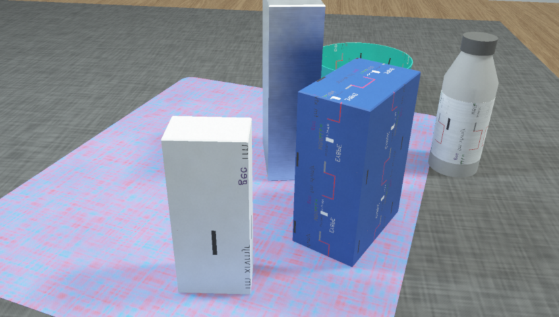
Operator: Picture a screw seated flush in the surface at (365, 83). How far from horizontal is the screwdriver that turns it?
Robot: 90°
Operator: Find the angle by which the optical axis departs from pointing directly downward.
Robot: 60°
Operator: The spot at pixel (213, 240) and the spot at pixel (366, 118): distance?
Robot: 12.7 cm
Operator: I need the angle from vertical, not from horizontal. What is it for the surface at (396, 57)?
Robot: 6°
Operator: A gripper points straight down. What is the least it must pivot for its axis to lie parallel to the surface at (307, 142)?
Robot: 0°
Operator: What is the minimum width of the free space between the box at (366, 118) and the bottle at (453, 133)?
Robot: 8.7 cm
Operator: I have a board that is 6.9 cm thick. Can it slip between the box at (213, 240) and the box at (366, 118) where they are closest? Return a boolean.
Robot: false
